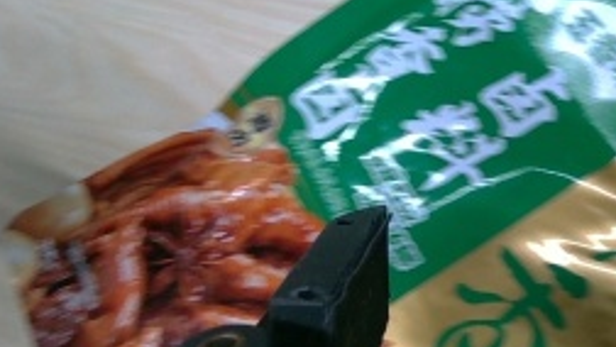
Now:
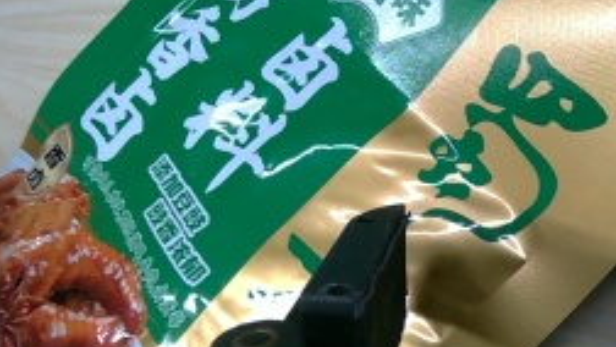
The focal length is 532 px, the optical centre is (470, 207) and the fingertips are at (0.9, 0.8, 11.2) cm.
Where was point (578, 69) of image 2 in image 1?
out of view
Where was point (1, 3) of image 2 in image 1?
out of view
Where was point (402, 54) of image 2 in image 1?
out of view
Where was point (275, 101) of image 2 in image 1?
[492, 125]
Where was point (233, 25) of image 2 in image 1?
[457, 49]
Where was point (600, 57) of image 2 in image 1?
out of view
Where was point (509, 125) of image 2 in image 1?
out of view
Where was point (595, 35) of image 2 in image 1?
out of view
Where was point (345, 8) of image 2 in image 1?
[566, 61]
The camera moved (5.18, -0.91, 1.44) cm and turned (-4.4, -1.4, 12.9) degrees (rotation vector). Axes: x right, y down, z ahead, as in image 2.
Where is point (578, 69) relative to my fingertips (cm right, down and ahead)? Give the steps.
In image 1: out of view, so can't triangulate
Depth by eye ≈ 11.4 cm
Right of the camera = (x − centre x) × depth / focal length = (578 − 470) × 11.4 / 532 = 2.3 cm
Down from the camera = (y − centre y) × depth / focal length = (69 − 207) × 11.4 / 532 = -3.0 cm
From the fingertips = (right, down, depth) − fingertips = (2.3, -3.0, 11.4) − (0.9, 0.8, 11.2) = (1.4, -3.8, 0.2) cm
Would the fingertips close on that exact spot? no
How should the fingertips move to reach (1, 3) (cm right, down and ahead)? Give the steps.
In image 1: out of view, so can't triangulate
Depth by eye ≈ 19.1 cm
Right of the camera ≈ -17.0 cm
Down from the camera ≈ -7.4 cm
From the fingertips = (right, down, depth) − fingertips = (-17.0, -7.4, 19.1) − (0.9, 0.8, 11.2) = (-17.9, -8.2, 7.9) cm
Would the fingertips close on that exact spot? no
